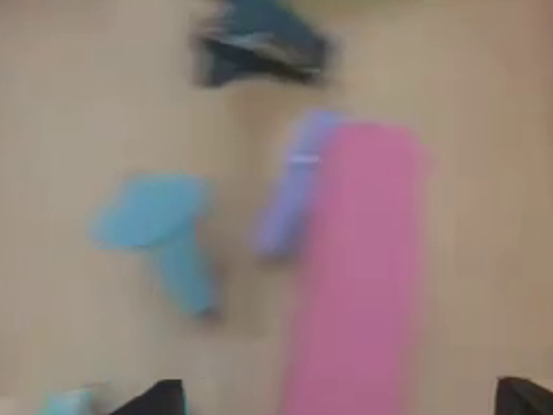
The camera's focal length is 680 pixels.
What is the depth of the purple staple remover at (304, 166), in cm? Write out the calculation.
Real size ≈ 5.2 cm
Endpoints: (270, 256), (326, 111)
Size in pixels = sqrt((326 - 270)^2 + (256 - 111)^2) = 155 px
Depth = focal length * real size / size in pixels = 680 * 5.2 / 155 = 22.8 cm
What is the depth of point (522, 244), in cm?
24.6
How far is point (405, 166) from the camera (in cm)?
17.5
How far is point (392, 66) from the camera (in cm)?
26.9
